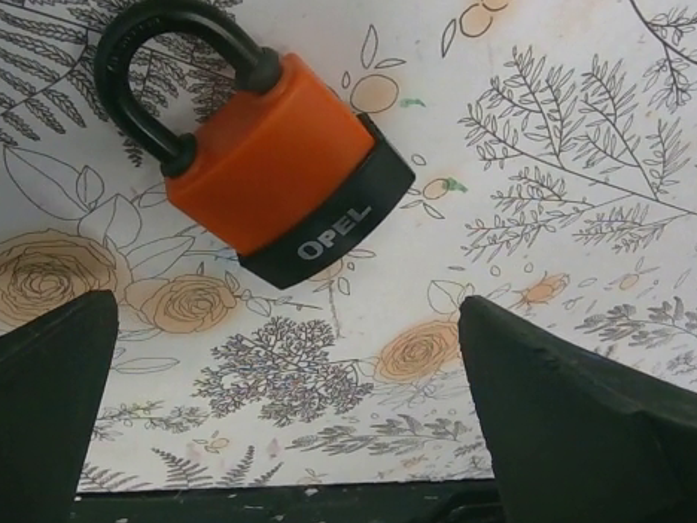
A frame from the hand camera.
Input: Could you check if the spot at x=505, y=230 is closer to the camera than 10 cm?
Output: No.
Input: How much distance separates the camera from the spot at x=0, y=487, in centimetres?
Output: ~8.9 cm.
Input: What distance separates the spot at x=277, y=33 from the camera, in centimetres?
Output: ~12.4 cm.
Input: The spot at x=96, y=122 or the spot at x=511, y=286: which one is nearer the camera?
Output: The spot at x=96, y=122.
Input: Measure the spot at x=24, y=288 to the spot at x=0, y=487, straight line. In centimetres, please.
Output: ~7.1 cm.
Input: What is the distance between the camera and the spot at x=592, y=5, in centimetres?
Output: ~14.9 cm.
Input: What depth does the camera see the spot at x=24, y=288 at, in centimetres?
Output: ~14.7 cm.
